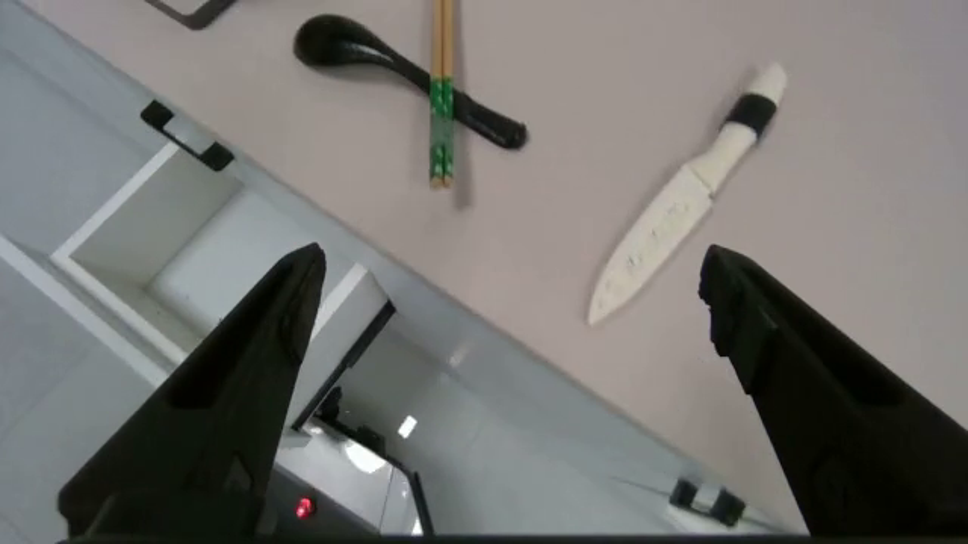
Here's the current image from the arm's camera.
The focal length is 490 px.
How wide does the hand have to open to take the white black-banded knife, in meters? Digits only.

0.028

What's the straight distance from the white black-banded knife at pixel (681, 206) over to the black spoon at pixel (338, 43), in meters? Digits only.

0.232

